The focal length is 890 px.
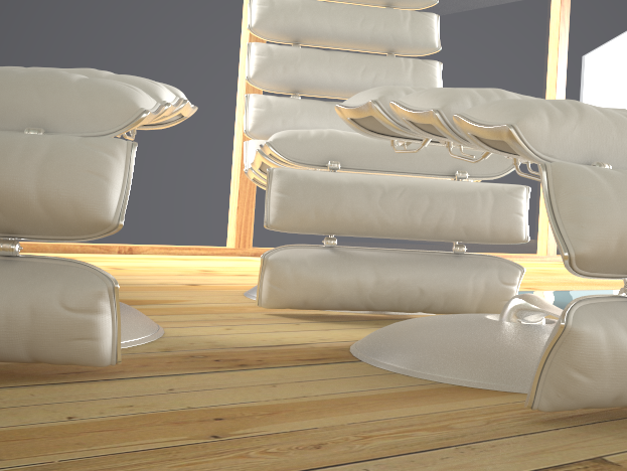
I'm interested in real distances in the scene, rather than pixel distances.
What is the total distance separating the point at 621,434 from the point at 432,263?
89cm

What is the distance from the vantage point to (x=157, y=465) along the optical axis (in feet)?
2.62

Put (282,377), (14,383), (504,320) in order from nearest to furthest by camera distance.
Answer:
1. (14,383)
2. (282,377)
3. (504,320)

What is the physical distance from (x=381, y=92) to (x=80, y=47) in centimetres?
211

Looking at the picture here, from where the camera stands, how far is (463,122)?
1.15m

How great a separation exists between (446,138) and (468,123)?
200 mm

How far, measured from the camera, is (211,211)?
356 centimetres

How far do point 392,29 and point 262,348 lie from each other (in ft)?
4.48

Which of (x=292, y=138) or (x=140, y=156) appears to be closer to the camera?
(x=292, y=138)

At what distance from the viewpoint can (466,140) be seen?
48.4 inches

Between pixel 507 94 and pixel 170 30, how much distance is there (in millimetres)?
2341

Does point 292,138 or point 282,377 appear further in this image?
point 292,138

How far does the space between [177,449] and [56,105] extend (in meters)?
0.56

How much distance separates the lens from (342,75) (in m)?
2.45

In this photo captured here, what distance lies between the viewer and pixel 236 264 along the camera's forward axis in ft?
10.4

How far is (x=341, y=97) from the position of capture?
2509mm

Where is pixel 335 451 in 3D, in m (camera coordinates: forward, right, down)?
(0.87, 0.02, 0.21)

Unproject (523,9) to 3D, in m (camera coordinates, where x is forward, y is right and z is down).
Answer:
(4.50, 1.09, -1.17)

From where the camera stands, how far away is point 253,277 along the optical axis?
2698mm

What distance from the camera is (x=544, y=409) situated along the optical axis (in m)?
1.02

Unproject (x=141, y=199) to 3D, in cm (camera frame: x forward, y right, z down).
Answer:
(338, -64, -14)

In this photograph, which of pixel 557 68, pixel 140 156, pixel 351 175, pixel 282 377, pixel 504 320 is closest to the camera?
pixel 282 377

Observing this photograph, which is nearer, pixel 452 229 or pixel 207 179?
pixel 452 229
